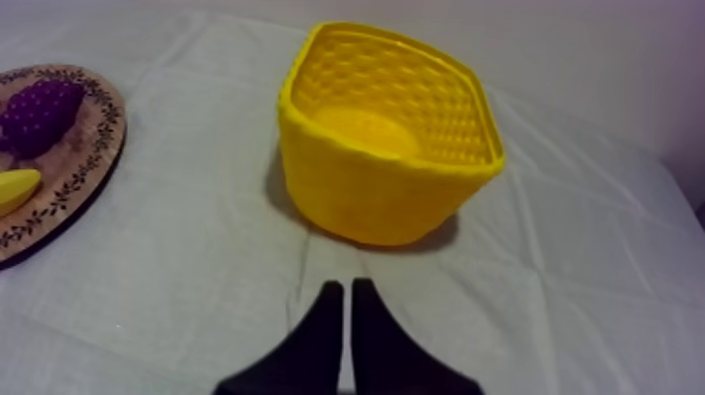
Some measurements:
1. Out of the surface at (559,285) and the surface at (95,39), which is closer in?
the surface at (559,285)
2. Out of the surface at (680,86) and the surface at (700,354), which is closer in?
the surface at (700,354)
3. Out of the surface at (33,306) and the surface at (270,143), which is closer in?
the surface at (33,306)
